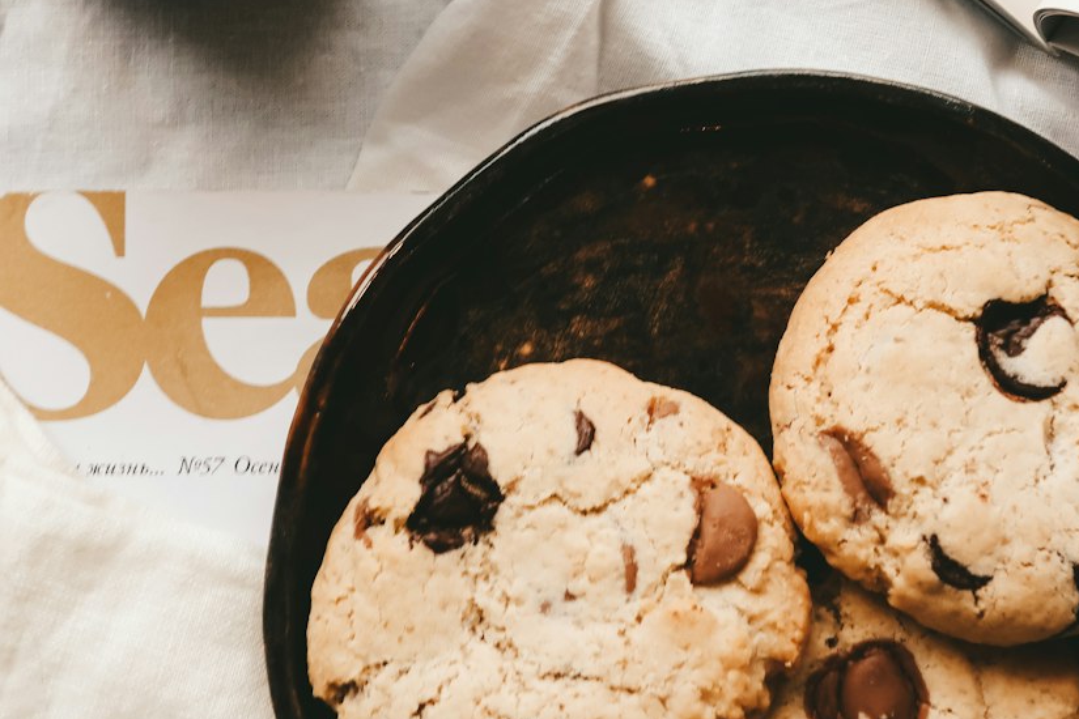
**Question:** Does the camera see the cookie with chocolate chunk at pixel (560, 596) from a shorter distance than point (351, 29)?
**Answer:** yes

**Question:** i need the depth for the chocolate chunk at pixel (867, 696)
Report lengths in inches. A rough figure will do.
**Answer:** I'd say 13in.

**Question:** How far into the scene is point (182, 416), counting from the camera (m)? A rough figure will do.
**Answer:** Around 0.38m.

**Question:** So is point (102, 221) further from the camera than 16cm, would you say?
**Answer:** yes

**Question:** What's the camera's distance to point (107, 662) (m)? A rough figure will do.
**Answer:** 0.37m from the camera.

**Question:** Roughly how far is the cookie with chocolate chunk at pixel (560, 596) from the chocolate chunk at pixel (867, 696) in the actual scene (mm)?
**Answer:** Around 54mm, point to point.

